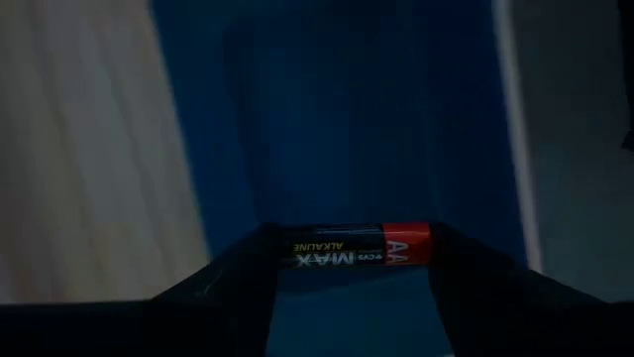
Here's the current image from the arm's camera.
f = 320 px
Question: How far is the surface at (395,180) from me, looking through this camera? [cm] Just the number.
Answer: 18.8

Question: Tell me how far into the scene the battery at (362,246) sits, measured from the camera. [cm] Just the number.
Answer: 9.5

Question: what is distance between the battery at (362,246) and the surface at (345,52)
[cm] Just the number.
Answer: 12.3

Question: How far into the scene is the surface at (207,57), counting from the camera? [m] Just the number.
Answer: 0.175

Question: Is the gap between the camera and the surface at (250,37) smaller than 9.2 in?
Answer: Yes

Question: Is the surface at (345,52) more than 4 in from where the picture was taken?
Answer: Yes

